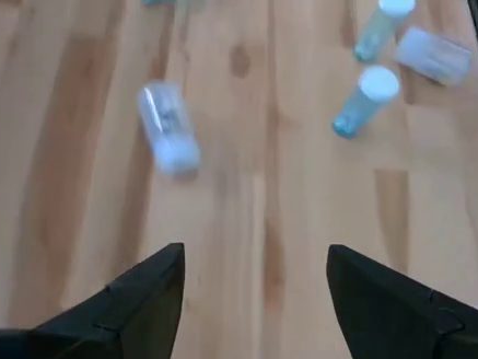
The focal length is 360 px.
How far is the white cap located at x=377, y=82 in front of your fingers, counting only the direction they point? 17.3 cm.
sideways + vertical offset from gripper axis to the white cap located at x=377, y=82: The sideways and vertical offset from the gripper's axis to the white cap located at x=377, y=82 is 9.6 cm to the right and 4.8 cm up.
